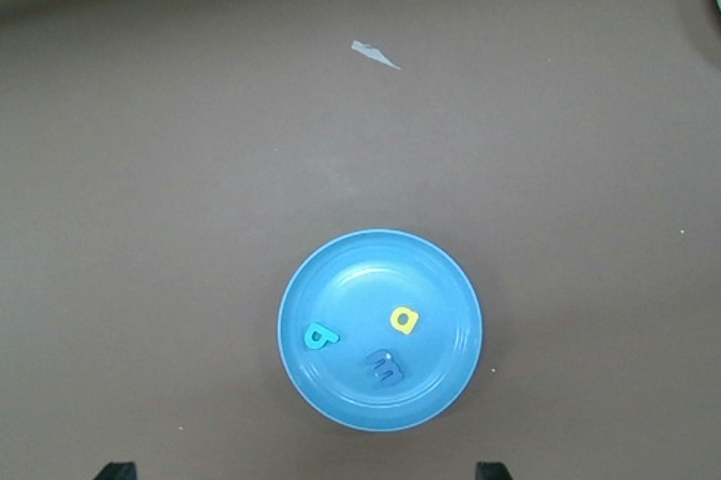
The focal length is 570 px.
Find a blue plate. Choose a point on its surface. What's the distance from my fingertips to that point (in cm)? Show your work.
Where the fingertips would meet: at (308, 475), depth ~ 16.4 cm
Blue plate: at (380, 310), depth ~ 57.5 cm
Forward = object depth - fingertip depth = 57.5 - 16.4 = 41.1 cm
Right of the fingertips ~ 4.6 cm
Down from the fingertips ~ -1.0 cm
Distance = sqrt(forward**2 + right**2 + down**2) = sqrt(41.1**2 + 4.6**2 + (-1.0)**2) = 41.4 cm
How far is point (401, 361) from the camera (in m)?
0.57
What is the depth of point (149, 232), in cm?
59.0
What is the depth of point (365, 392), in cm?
57.4
